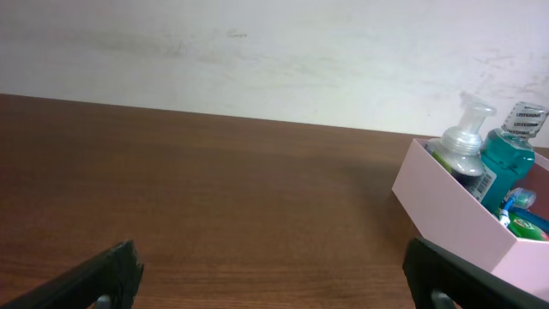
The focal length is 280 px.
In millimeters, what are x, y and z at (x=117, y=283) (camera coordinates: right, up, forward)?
(-47, -38, 82)

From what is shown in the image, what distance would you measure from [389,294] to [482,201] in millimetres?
175

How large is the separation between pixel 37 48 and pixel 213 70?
1.123 feet

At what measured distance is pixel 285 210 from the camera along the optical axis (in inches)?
14.67

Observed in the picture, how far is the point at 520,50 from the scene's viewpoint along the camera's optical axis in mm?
582

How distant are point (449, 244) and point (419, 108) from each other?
0.404 metres

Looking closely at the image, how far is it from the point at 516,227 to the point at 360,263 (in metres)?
0.224

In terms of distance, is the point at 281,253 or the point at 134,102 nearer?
the point at 281,253

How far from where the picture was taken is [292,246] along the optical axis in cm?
32.0

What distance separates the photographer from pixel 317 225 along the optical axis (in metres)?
0.356

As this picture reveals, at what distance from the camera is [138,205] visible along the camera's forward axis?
1.138 feet

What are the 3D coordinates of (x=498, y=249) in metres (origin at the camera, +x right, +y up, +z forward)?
(0.207, -0.087, 0.255)

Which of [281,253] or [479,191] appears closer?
[281,253]

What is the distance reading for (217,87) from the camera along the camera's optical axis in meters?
0.595

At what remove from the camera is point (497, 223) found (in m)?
0.258

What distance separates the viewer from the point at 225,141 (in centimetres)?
52.1

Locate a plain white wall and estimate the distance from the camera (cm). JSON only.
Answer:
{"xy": [256, 51], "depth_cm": 56.1}
